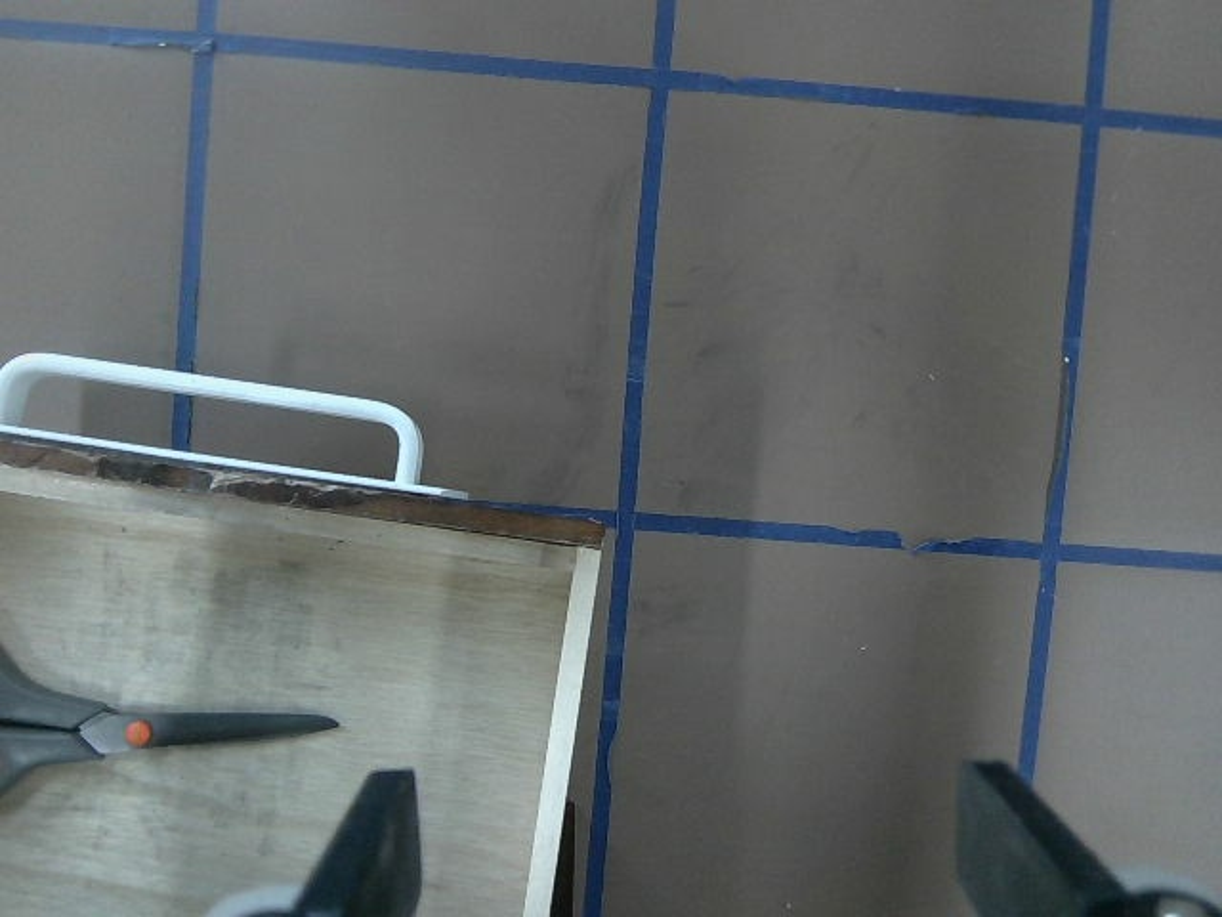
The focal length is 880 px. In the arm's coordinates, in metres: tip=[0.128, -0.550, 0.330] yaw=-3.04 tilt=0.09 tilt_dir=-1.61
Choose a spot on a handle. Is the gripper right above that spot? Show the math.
Handle: at (23, 371)
Spot straight below the gripper: (631, 561)
Gap right in the image ≈ -0.238 m
Gap up in the image ≈ 0.097 m
Image right, in the arm's axes = (cos(yaw), sin(yaw)) = (cos(-3.04), sin(-3.04)) = (-0.995, -0.101)
Image up, in the arm's axes = (-sin(yaw), cos(yaw)) = (0.101, -0.995)
Move = gap right × image right + gap up × image up = -0.238 × (-0.995, -0.101) + 0.097 × (0.101, -0.995) = (0.247, -0.072) m
New position = tip + move = (0.128, -0.550) + (0.247, -0.072) = (0.375, -0.622) m
Length of the move = √(0.247² + (-0.072)²) = 0.257 m
Lined up (within 0.02 m)? 0.257 ≥ 0.02, so no
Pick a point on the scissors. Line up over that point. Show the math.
Scissors: at (48, 726)
Spot straight below the gripper: (631, 561)
Gap right in the image ≈ -0.235 m
Gap up in the image ≈ -0.042 m
Image right, in the arm's axes = (cos(yaw), sin(yaw)) = (cos(-3.04), sin(-3.04)) = (-0.995, -0.101)
Image up, in the arm's axes = (-sin(yaw), cos(yaw)) = (0.101, -0.995)
Move = gap right × image right + gap up × image up = -0.235 × (-0.995, -0.101) + (-0.042) × (0.101, -0.995) = (0.230, 0.066) m
New position = tip + move = (0.128, -0.550) + (0.230, 0.066) = (0.358, -0.484) m
Length of the move = √(0.230² + 0.066²) = 0.239 m
Lined up before the move (within 0.02 m)? 0.239 ≥ 0.02, so no
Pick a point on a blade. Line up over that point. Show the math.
Blade: at (111, 734)
Spot straight below the gripper: (631, 561)
Gap right in the image ≈ -0.211 m
Gap up in the image ≈ -0.046 m
Image right, in the arm's axes = (cos(yaw), sin(yaw)) = (cos(-3.04), sin(-3.04)) = (-0.995, -0.101)
Image up, in the arm's axes = (-sin(yaw), cos(yaw)) = (0.101, -0.995)
Move = gap right × image right + gap up × image up = -0.211 × (-0.995, -0.101) + (-0.046) × (0.101, -0.995) = (0.205, 0.067) m
New position = tip + move = (0.128, -0.550) + (0.205, 0.067) = (0.333, -0.483) m
Length of the move = √(0.205² + 0.067²) = 0.216 m
Lined up before the move (within 0.02 m)? 0.216 ≥ 0.02, so no
